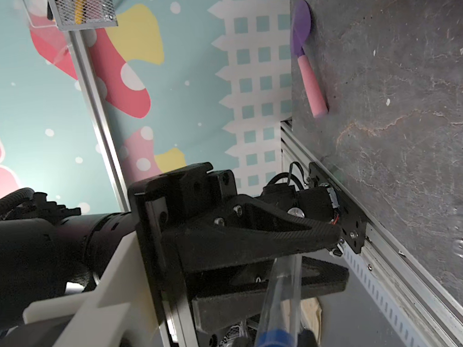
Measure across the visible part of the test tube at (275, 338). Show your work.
True size ≈ 1.2 cm
Endpoints: (256, 338), (296, 340)
Apparent size = √((296 − 256)² + (340 − 338)²) = 40 px
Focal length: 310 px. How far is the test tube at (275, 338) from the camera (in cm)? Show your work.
Depth = focal length × true size ÷ apparent size = 310 × 1.2 ÷ 40 = 9.3 cm
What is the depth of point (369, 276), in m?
0.476
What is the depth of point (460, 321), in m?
0.315
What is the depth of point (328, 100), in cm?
51.4
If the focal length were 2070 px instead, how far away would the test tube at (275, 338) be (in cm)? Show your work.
Depth = focal length × true size ÷ apparent size = 2070 × 1.2 ÷ 40 = 62.1 cm
